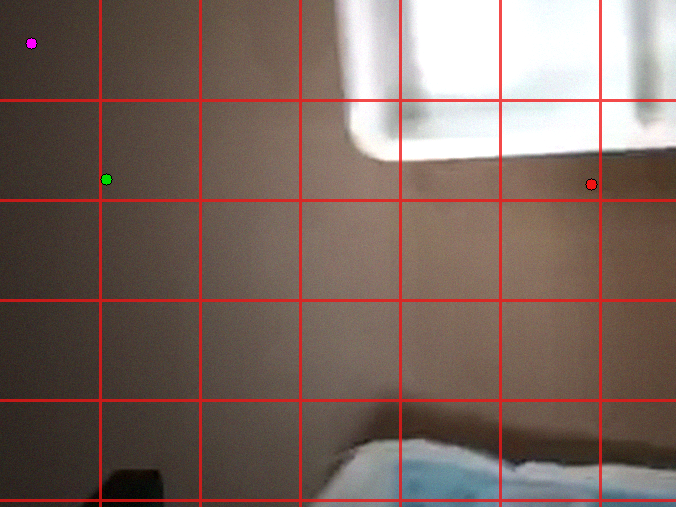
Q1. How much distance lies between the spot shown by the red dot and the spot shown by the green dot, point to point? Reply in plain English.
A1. I'd say 175 mm.

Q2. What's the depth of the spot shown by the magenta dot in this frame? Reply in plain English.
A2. It's 361 mm away.

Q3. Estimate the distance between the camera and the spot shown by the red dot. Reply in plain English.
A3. That's 336 mm.

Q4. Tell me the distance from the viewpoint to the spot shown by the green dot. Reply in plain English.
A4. It's about 371 mm away.

